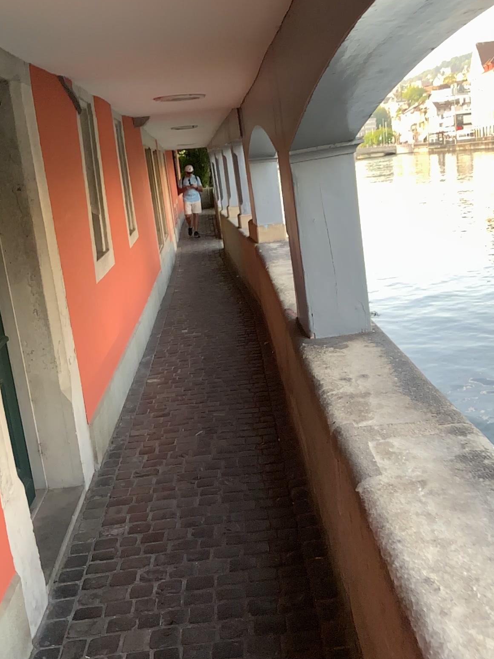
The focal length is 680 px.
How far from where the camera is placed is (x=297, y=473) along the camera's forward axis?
129 inches

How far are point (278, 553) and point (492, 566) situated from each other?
136 cm

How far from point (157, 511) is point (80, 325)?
1.06 metres

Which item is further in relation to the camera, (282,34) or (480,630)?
(282,34)

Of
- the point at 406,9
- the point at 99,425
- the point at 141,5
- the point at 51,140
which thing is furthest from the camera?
the point at 99,425

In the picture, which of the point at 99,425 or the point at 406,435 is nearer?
the point at 406,435

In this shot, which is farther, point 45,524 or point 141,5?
point 45,524

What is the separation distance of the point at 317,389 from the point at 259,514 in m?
0.69

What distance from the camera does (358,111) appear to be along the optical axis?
95.6 inches

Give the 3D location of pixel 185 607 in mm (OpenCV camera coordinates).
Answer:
(-206, 943, 2345)

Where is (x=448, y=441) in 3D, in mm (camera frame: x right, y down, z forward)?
(574, 318, 1936)

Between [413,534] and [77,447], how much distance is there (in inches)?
85.6

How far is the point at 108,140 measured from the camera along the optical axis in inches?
188

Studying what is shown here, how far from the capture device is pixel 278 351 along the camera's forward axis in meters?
4.42

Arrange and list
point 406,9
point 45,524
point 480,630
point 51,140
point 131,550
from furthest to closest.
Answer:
point 51,140 > point 45,524 > point 131,550 > point 406,9 > point 480,630

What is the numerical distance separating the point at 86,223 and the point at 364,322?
172 centimetres

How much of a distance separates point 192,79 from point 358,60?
236cm

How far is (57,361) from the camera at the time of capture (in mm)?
3221

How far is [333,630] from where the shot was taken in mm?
2152

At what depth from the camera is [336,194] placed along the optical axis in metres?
3.02

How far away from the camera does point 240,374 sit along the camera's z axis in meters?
4.89

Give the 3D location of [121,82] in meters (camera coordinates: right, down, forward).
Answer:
(-0.73, -1.45, 4.01)

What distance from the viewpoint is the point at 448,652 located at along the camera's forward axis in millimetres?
1144
